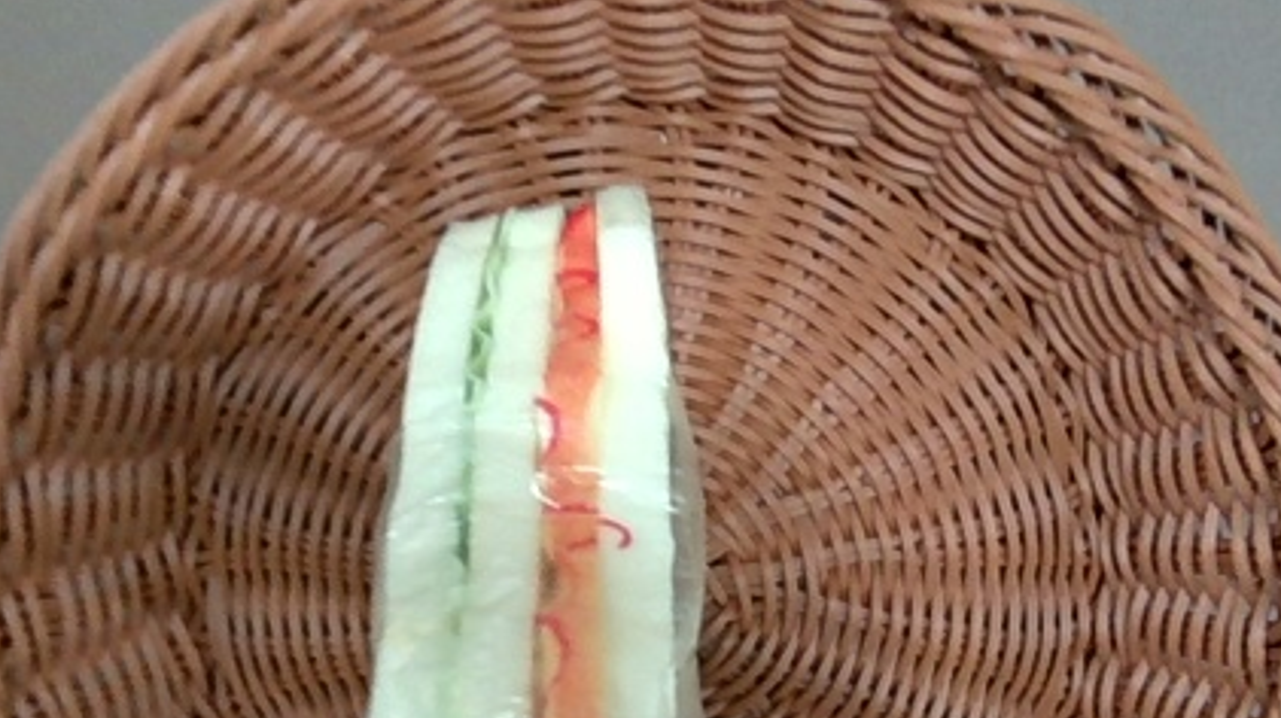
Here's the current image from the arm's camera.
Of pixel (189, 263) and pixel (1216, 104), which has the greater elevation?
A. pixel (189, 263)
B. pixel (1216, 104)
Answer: A. pixel (189, 263)
